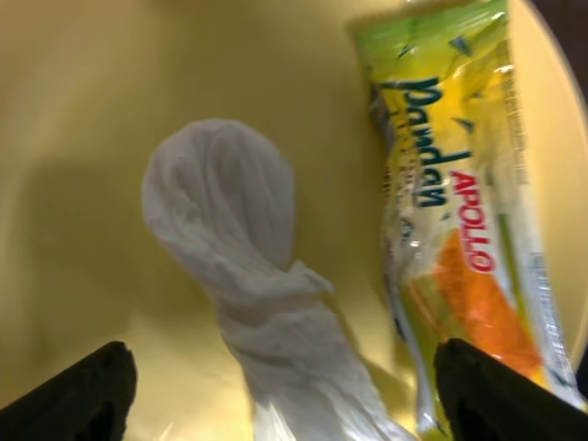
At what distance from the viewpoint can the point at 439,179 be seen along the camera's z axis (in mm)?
124

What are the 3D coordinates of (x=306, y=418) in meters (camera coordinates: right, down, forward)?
(0.003, 0.053, 0.106)

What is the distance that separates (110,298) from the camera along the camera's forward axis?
110 mm

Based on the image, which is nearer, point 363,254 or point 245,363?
point 245,363

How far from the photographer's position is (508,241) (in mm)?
121

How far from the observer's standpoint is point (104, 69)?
100mm

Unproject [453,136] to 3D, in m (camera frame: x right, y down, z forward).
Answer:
(0.048, -0.025, 0.122)

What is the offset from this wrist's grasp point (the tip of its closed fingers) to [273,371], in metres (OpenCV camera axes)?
(-0.002, 0.007, 0.012)

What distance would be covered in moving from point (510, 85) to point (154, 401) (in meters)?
0.136

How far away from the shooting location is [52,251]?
0.330 ft

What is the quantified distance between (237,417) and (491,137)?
0.368 feet

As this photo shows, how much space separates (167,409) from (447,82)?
12.6 centimetres

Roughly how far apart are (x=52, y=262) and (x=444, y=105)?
119mm

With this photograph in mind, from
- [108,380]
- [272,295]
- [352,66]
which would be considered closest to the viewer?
[108,380]

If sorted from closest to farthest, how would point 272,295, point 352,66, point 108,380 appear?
1. point 108,380
2. point 272,295
3. point 352,66

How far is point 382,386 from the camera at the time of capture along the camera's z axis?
131 mm

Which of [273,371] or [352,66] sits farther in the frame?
[352,66]

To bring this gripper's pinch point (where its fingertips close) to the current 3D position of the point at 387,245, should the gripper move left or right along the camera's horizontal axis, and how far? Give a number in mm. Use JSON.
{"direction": "right", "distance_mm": 33}

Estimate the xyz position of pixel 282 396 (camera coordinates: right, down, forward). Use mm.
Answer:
(-3, 47, 106)

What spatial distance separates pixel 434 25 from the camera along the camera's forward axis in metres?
0.119

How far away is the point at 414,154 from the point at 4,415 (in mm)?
116

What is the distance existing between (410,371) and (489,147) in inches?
2.98

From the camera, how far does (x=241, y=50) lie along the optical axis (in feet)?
0.395

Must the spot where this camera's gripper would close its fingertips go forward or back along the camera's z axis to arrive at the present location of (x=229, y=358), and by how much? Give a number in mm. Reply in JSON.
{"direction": "forward", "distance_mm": 21}

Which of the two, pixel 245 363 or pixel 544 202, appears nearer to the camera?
pixel 245 363

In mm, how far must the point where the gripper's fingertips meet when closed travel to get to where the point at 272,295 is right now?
17

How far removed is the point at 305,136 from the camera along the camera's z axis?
126 mm
